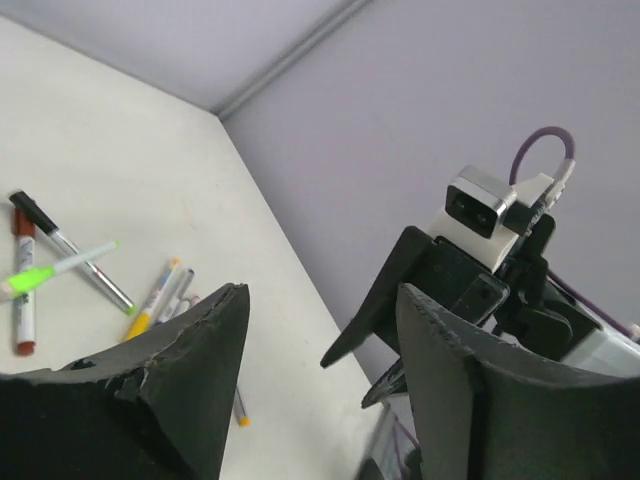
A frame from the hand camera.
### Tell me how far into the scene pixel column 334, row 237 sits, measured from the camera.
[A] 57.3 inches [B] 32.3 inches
B

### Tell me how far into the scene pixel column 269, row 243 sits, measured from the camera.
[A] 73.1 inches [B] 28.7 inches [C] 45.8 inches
B

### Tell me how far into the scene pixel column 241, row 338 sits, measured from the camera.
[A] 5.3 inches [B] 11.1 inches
A

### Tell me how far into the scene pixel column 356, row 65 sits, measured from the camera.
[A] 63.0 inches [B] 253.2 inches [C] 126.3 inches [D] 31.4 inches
D

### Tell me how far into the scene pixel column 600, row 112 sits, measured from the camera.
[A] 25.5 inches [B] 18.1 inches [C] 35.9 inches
A

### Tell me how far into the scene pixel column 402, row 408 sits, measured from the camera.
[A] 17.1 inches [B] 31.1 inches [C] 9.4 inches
B

